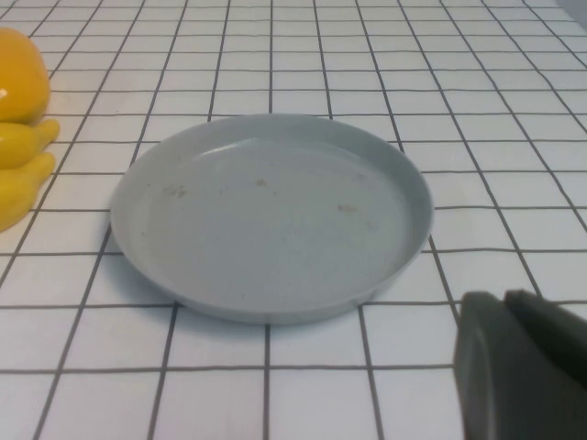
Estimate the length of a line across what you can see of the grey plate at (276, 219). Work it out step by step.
Actual span ≈ 18.9 cm
Opposite edges: (111, 219), (431, 219)
Span in pixels = 431 − 111 = 320 px
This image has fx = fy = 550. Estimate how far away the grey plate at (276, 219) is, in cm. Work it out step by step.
Distance = focal length × actual span / span in pixels = 550 × 18.9 / 320 = 32.5 cm
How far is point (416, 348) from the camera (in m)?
0.282
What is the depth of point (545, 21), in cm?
62.0
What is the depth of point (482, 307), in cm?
10.9
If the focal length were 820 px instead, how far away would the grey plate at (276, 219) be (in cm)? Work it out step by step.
Distance = focal length × actual span / span in pixels = 820 × 18.9 / 320 = 48.4 cm
